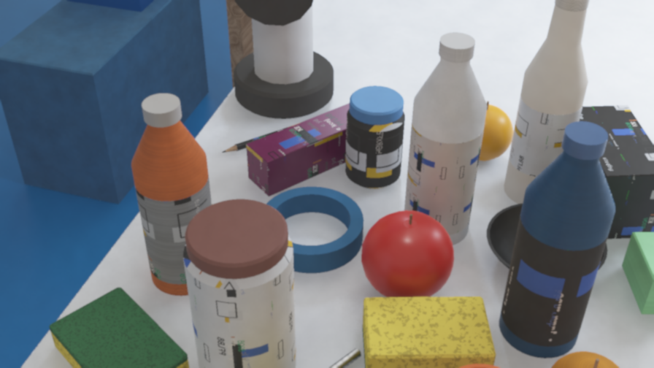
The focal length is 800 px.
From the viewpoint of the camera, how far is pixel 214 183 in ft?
2.819

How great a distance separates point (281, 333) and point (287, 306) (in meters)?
0.023

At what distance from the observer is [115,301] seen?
687 millimetres

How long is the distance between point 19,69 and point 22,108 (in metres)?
0.127

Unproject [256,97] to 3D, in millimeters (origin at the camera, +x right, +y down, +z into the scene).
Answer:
(-83, -102, 944)

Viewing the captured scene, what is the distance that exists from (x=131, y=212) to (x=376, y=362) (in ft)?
5.735

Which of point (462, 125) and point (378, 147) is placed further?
point (378, 147)

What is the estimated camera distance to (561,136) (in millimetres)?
775

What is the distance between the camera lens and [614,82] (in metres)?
1.028

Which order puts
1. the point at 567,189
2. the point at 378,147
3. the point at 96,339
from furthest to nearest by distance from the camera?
1. the point at 378,147
2. the point at 96,339
3. the point at 567,189

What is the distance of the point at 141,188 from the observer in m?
0.663

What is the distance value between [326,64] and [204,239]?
1.555ft

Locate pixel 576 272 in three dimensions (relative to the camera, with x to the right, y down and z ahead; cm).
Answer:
(19.1, 6.8, 61.4)

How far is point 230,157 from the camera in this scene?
89.7 cm

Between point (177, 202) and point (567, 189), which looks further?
point (177, 202)

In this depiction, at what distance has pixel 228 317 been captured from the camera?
0.570m

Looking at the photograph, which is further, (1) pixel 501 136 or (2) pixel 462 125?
(1) pixel 501 136

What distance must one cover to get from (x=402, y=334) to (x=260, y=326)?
0.128m

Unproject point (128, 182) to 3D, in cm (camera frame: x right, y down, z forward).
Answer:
(-57.5, -0.5, 233.0)

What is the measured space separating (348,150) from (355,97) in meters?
0.058

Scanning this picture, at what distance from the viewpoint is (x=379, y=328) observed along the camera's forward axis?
64.9 centimetres

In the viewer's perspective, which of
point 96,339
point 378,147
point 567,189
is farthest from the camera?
point 378,147

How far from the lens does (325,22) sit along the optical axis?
1.156m
